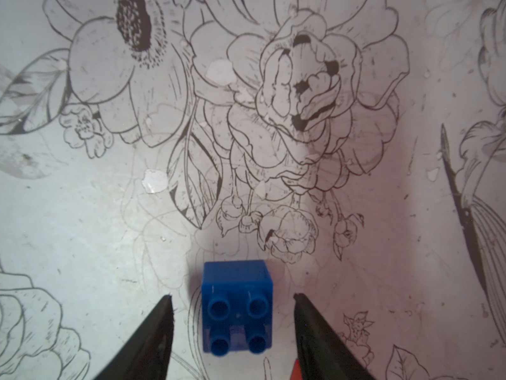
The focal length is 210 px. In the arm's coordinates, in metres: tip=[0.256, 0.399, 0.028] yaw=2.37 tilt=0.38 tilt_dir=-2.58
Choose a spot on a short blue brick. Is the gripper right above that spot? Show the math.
Short blue brick: pixel (236, 283)
Spot straight below the gripper: (235, 307)
Offset right in the picture ≈ 0.000 m
Offset up in the picture ≈ 0.013 m
Picture right, in the arm's axes = (cos(yaw), sin(yaw)) = (cos(2.37), sin(2.37)) = (-0.717, 0.697)
Picture up, in the arm's axes = (-sin(yaw), cos(yaw)) = (-0.697, -0.717)
Move = offset right * picture right + offset up * picture up = 0.000 * (-0.717, 0.697) + 0.013 * (-0.697, -0.717) = (-0.009, -0.009) m
Target = tip + move = (0.256, 0.399) + (-0.009, -0.009) = (0.247, 0.390) m
Distance to move = sqrt((-0.009)^2 + (-0.009)^2) = 0.013 m
Lined up (within 0.02 m)? 0.013 < 0.02, so yes
